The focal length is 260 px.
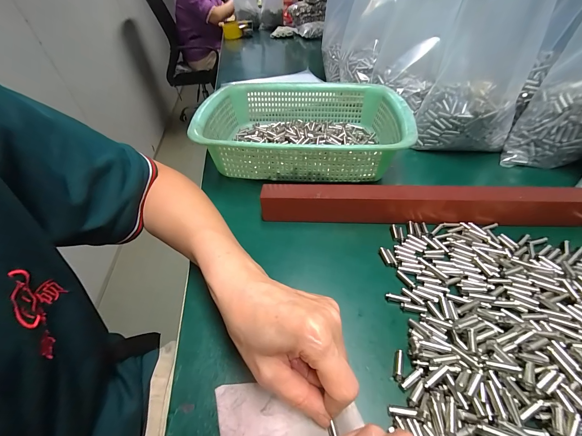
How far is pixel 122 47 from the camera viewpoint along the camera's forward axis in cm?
198.2

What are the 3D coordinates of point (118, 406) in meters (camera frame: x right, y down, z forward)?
(-0.186, 0.203, 0.281)

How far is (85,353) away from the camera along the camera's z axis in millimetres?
241

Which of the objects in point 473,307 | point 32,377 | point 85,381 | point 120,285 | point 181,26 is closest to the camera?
point 32,377

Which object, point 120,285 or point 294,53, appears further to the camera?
point 294,53

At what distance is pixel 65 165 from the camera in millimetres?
208

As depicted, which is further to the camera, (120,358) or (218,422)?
(120,358)

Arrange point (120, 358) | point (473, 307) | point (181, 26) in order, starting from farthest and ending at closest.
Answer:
point (181, 26) > point (120, 358) > point (473, 307)

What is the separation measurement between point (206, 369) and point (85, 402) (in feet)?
0.464

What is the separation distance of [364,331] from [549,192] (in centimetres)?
25.8

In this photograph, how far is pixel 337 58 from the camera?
65.0cm

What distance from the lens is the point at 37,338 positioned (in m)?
0.177

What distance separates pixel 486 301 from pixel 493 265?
47 millimetres

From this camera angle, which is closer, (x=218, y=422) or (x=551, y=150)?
(x=218, y=422)

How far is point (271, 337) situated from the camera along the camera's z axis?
160 millimetres

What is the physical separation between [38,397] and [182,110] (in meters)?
2.533

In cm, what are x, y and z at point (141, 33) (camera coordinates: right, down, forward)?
(-105.7, -130.1, 184.1)

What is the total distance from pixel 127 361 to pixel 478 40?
2.234ft

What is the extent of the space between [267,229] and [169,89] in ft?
7.366

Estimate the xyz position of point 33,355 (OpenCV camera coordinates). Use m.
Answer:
(-0.171, 0.092, 0.174)

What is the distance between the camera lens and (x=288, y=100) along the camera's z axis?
0.473 meters

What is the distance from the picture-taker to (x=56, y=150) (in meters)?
0.201

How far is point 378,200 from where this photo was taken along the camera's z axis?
0.289 m
